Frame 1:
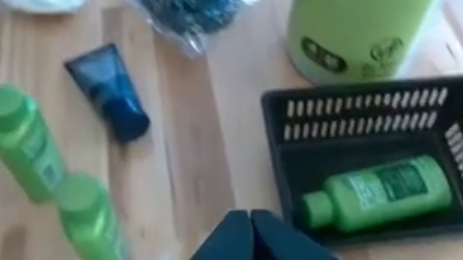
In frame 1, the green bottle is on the right.
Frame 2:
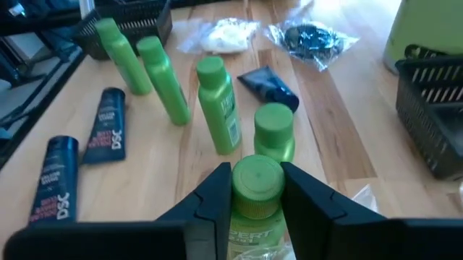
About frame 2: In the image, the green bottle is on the left.
